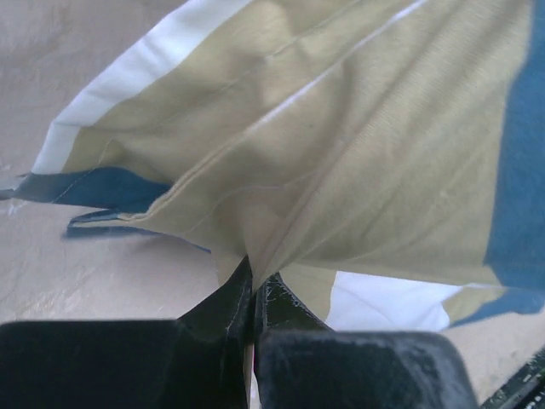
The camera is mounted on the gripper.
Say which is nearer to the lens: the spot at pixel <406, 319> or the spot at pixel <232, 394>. spot at pixel <232, 394>
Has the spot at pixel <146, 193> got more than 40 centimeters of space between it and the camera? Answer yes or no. No
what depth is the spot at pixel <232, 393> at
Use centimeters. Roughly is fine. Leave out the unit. 6
